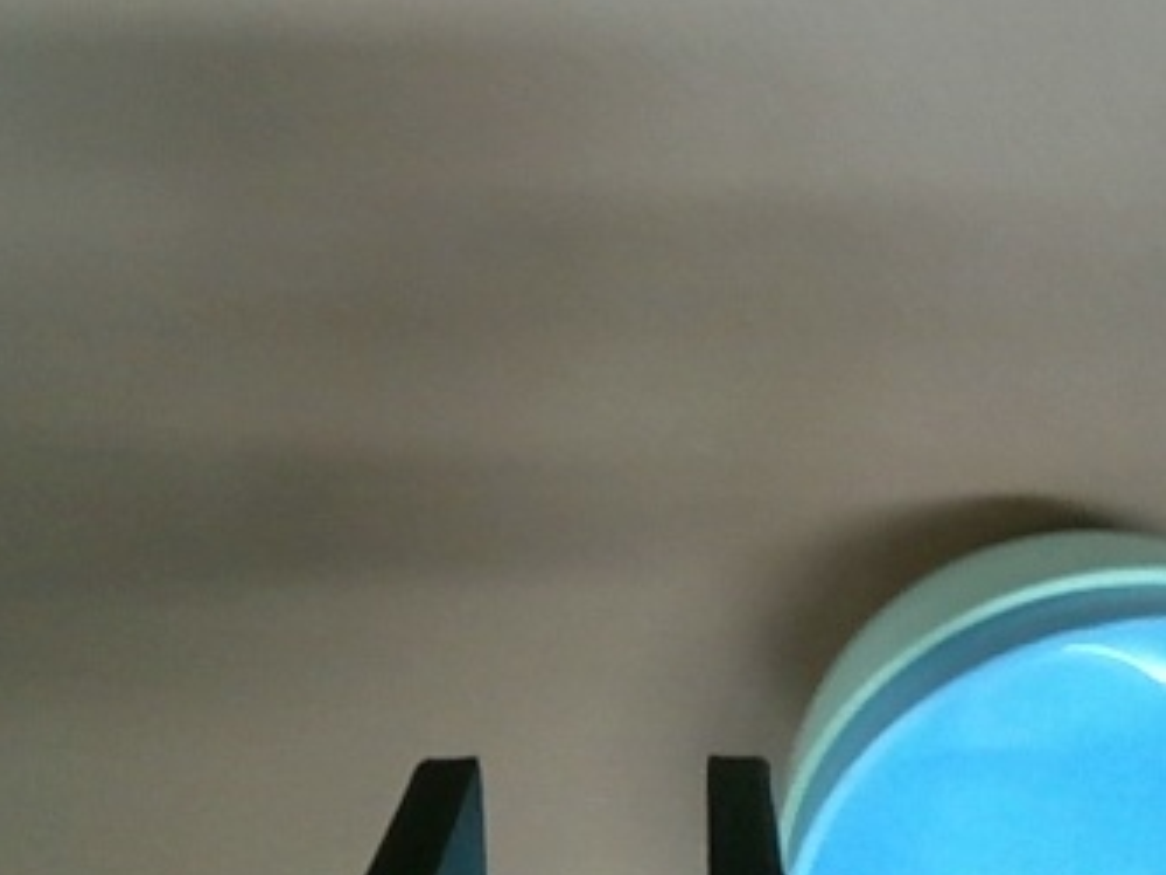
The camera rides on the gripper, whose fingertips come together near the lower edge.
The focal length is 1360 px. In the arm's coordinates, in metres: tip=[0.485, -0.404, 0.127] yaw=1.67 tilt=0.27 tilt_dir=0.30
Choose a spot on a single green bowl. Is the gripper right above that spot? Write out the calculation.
Single green bowl: pixel (950, 635)
Where the gripper would land: (594, 397)
Error right in the picture ≈ 0.067 m
Error up in the picture ≈ -0.032 m
Picture right, in the arm's axes = (cos(yaw), sin(yaw)) = (cos(1.67), sin(1.67)) = (-0.099, 0.995)
Picture up, in the arm's axes = (-sin(yaw), cos(yaw)) = (-0.995, -0.099)
Move = error right × picture right + error up × picture up = 0.067 × (-0.099, 0.995) + (-0.032) × (-0.995, -0.099) = (0.025, 0.070) m
New position = tip + move = (0.485, -0.404) + (0.025, 0.070) = (0.510, -0.334) m
Distance to move = √(0.025² + 0.070²) = 0.074 m
Lined up (within 0.02 m)? 0.074 ≥ 0.02, so no
